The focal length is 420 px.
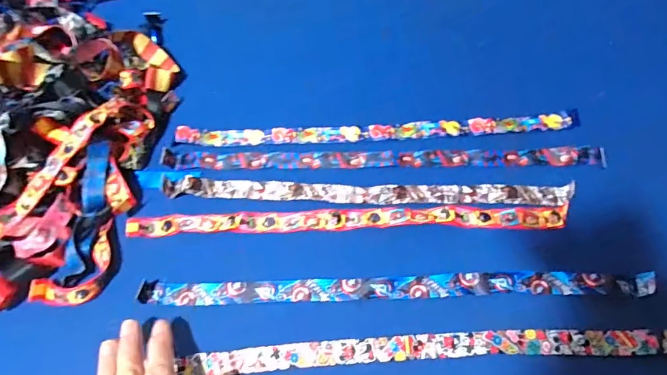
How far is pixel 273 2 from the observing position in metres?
0.680

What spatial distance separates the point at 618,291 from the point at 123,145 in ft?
1.661

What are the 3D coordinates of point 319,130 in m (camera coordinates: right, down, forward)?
(-0.015, -0.064, 0.475)

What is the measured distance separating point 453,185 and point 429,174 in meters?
0.027

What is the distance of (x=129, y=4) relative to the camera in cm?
61.3

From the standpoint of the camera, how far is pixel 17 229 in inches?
16.05

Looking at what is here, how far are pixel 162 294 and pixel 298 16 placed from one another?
1.616ft

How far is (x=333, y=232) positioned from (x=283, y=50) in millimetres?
402

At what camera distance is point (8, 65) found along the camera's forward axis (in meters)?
0.447

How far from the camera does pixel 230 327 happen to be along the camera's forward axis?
15.11 inches

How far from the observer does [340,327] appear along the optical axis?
14.90 inches

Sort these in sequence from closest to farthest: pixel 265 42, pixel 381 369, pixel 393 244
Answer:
pixel 381 369 → pixel 393 244 → pixel 265 42

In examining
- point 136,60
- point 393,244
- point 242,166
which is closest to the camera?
point 393,244

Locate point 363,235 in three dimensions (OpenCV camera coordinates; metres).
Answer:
(0.030, 0.048, 0.418)

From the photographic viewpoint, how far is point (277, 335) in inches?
14.95

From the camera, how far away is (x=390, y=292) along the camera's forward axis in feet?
1.272

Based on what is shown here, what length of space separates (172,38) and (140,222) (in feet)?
1.145

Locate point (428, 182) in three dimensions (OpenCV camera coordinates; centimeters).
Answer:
(9.8, -0.5, 43.7)

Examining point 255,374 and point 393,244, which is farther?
point 393,244

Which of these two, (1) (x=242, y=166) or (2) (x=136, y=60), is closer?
(1) (x=242, y=166)

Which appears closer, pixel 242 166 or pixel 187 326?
pixel 187 326

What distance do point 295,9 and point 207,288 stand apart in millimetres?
486

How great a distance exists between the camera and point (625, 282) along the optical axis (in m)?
0.373
